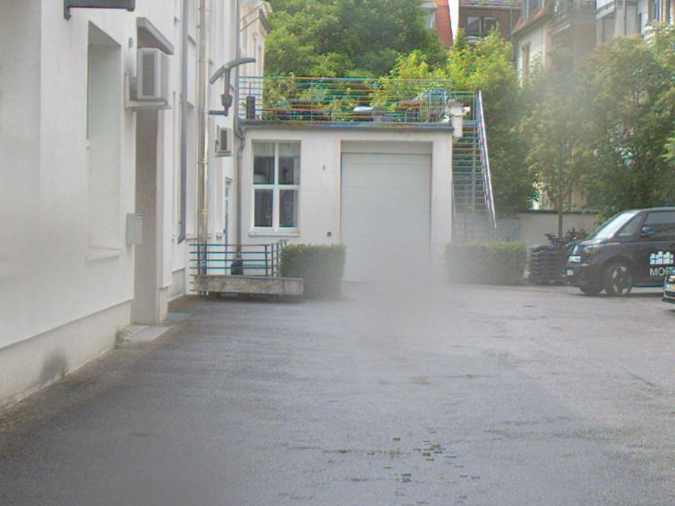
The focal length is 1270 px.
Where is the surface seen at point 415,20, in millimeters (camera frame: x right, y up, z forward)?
(3993, 11321, 64759)

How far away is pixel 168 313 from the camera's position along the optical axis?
1746 centimetres

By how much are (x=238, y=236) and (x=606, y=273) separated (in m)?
10.4

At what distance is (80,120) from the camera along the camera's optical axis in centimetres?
1152

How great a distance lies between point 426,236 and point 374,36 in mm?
34739

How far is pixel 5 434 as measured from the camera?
833cm

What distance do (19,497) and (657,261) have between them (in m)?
22.9

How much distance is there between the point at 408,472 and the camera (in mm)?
7105

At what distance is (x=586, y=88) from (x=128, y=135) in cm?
2826

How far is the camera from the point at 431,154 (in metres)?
34.3

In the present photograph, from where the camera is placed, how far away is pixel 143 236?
16.8 meters

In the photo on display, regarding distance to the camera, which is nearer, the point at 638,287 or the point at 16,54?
the point at 16,54

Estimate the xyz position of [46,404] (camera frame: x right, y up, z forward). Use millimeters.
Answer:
(-2170, -1083, 9630)

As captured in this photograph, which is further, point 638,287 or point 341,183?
point 341,183

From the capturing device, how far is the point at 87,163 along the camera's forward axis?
38.9 feet

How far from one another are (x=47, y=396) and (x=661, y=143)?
31994mm

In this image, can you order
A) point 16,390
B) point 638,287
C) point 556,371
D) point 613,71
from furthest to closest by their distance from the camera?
point 613,71 → point 638,287 → point 556,371 → point 16,390

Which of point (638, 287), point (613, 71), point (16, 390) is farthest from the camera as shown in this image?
point (613, 71)

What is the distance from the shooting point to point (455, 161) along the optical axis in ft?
132

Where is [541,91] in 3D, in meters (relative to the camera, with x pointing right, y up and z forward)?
(7.48, 5.67, 46.38)

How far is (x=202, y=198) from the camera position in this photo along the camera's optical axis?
25.0m

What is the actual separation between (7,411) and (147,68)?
17.6ft

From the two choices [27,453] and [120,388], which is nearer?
[27,453]
